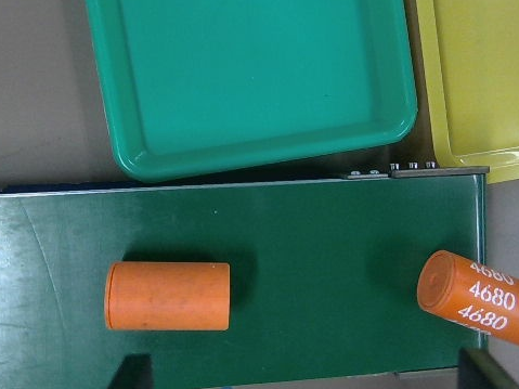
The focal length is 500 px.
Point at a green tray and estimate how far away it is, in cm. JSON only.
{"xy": [251, 42], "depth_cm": 42.5}
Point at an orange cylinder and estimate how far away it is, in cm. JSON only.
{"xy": [468, 294], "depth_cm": 34.7}
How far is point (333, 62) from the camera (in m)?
0.433
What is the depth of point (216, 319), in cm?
34.3
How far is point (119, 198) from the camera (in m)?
0.358
